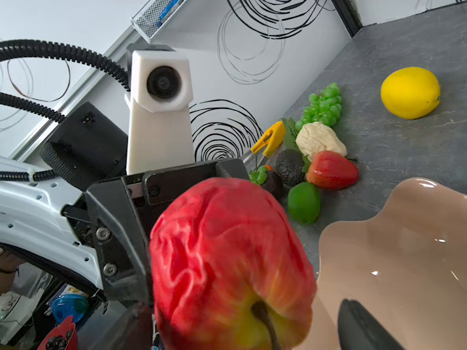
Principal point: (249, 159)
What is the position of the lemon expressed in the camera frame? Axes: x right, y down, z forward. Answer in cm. (23.7, -9.4, 37.4)
